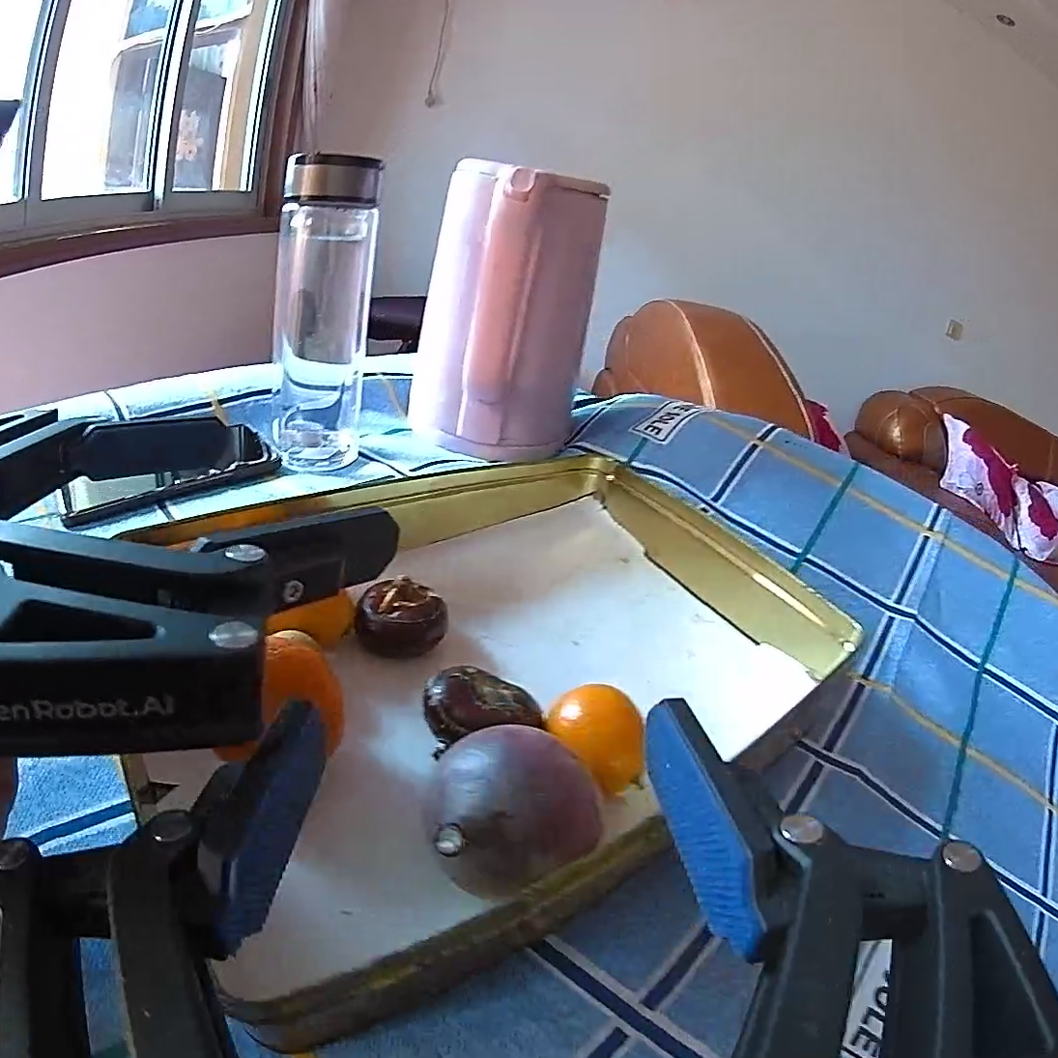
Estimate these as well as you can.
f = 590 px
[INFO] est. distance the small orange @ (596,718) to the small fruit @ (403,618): 0.089 m
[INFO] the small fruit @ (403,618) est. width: 0.038 m
